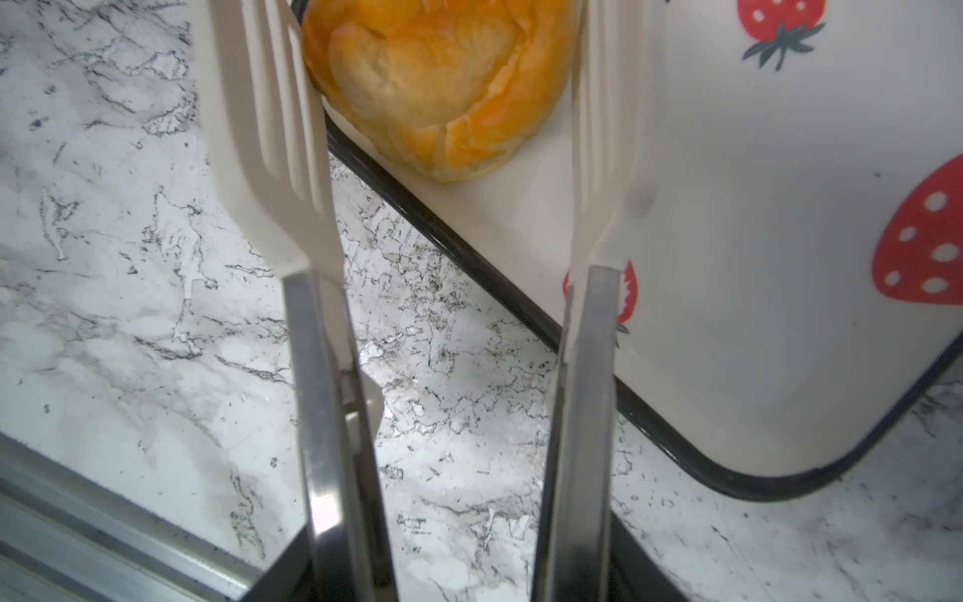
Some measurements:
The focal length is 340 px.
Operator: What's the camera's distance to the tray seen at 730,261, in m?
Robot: 0.136 m
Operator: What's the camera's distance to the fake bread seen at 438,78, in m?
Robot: 0.090 m
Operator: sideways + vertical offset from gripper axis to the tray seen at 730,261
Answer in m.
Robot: right 0.108 m and up 0.036 m
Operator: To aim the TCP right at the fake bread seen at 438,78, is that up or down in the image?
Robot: up
